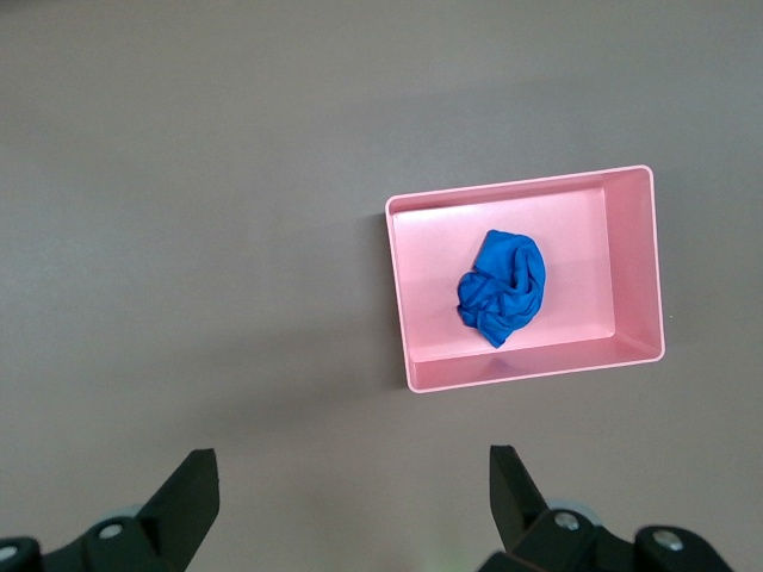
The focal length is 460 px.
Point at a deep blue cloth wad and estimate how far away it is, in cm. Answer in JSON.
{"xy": [502, 292], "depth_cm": 60.8}
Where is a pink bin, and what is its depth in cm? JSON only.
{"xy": [589, 221], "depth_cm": 64.6}
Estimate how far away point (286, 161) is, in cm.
63.5
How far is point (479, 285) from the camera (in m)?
0.631
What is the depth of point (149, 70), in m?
0.621
